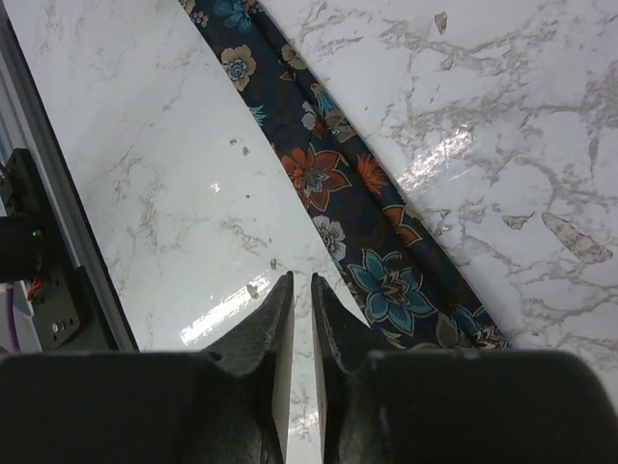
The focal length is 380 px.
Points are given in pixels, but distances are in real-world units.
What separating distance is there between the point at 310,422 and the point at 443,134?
0.568 feet

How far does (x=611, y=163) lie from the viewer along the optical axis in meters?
0.136

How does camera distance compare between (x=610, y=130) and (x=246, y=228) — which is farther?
(x=246, y=228)

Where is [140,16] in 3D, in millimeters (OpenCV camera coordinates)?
(-123, -159, 275)

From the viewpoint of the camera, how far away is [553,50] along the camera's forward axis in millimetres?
143

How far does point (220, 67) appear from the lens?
0.236 meters

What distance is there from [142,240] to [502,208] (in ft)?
0.825

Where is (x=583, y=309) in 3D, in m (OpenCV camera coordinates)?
(0.107, 0.030, 0.144)

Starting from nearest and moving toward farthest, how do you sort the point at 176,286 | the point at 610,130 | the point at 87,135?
the point at 610,130
the point at 176,286
the point at 87,135

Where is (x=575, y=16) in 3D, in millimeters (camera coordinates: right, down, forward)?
(100, -80, 139)

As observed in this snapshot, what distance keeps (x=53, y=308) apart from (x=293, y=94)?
31.8cm

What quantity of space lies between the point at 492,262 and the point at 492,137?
0.172ft

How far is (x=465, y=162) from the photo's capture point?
16.3 cm

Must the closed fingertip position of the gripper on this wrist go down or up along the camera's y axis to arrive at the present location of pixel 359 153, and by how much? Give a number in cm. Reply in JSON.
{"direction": "up", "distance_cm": 5.9}

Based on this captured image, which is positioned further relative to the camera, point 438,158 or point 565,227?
point 438,158

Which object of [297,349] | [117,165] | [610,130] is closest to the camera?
[610,130]

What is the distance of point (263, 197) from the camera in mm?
225

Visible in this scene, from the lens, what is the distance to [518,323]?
157 millimetres

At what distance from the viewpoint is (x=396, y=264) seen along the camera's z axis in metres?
0.169

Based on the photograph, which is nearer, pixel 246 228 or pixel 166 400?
pixel 166 400

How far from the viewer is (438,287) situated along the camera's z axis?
0.165 metres

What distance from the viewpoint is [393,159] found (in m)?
0.180

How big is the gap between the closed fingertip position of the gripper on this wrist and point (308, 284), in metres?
0.064

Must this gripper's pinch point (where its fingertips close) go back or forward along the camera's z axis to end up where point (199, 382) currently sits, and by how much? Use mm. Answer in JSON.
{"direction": "back", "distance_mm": 107}

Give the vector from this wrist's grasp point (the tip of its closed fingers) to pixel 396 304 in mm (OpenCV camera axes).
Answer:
(41, 11, 17)

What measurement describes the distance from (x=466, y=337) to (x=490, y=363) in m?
0.140

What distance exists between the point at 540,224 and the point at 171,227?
8.99 inches
